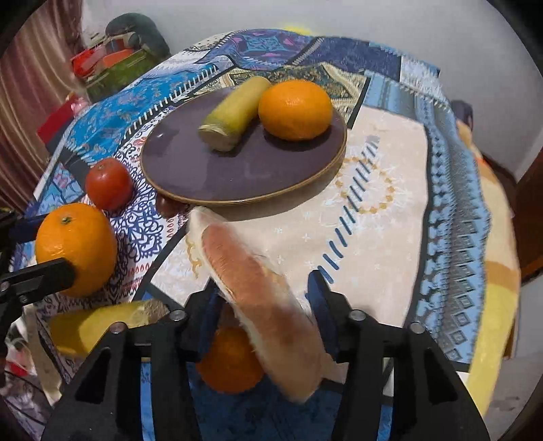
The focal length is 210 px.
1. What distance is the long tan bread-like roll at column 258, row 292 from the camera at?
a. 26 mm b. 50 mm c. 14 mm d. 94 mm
d
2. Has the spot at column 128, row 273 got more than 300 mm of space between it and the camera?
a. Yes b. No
b
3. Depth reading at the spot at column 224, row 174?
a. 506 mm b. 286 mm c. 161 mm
c
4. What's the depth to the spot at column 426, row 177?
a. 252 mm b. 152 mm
b
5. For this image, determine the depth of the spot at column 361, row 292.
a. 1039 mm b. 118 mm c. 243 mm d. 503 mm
b
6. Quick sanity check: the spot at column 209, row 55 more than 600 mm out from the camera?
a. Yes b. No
b
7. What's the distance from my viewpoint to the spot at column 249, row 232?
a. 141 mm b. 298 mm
a
